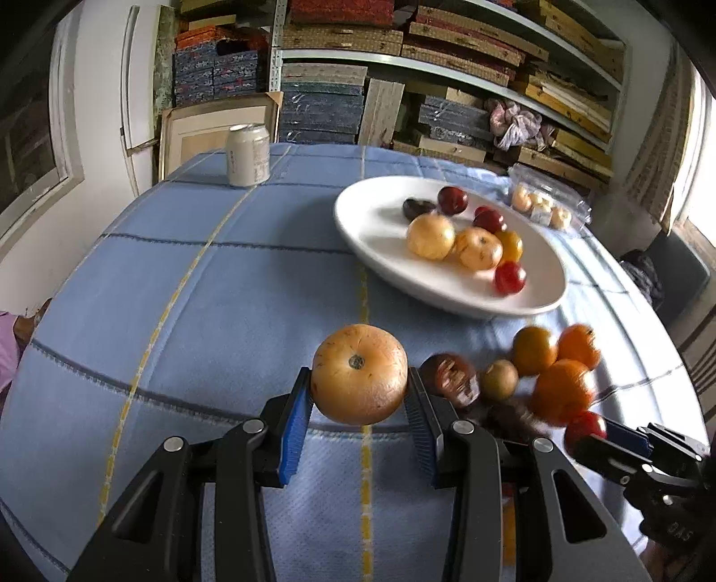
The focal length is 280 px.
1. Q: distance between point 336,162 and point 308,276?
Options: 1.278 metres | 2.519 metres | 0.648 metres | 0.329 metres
0.329 metres
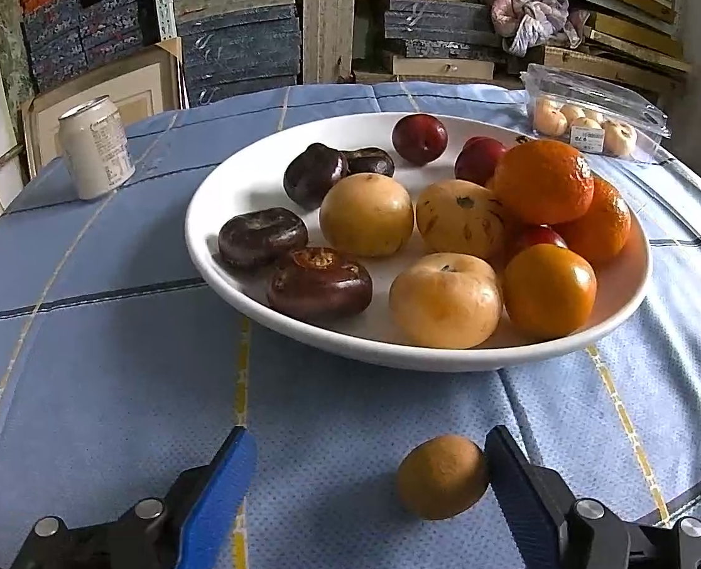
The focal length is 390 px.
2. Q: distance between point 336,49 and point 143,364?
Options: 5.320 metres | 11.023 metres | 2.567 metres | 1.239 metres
1.239 metres
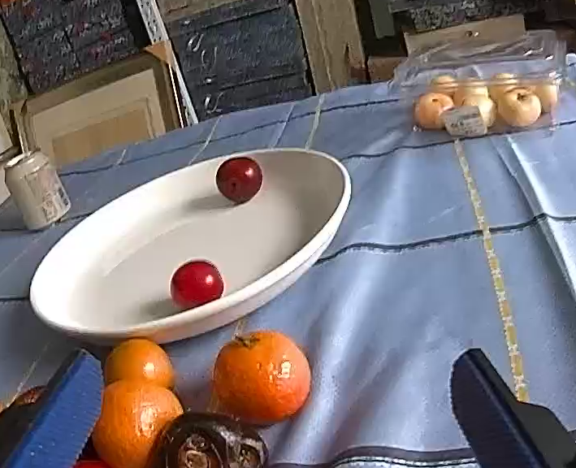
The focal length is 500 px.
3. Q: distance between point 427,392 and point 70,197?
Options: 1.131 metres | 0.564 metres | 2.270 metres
0.564 metres
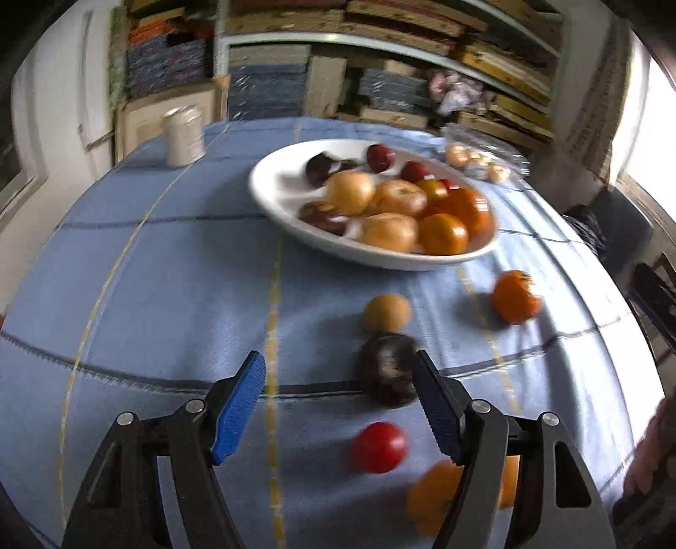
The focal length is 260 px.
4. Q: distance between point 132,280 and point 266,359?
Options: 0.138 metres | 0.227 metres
0.138 metres
